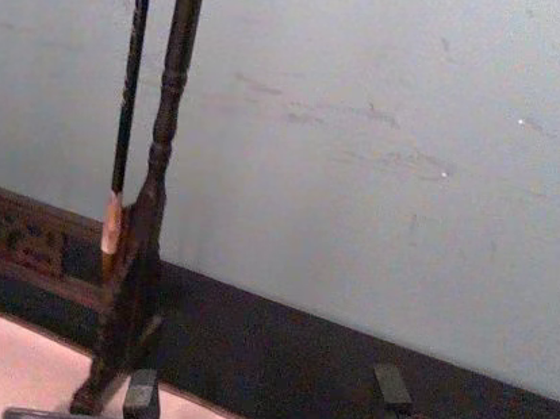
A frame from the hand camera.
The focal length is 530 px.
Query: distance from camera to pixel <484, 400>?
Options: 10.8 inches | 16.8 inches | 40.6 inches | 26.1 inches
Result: 16.8 inches
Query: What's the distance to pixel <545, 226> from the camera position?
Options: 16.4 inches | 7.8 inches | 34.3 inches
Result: 16.4 inches
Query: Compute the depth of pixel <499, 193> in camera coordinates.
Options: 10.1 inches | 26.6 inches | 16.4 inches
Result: 16.4 inches
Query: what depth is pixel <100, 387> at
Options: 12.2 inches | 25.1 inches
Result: 12.2 inches
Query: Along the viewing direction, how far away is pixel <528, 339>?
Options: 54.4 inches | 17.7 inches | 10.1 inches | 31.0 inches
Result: 17.7 inches
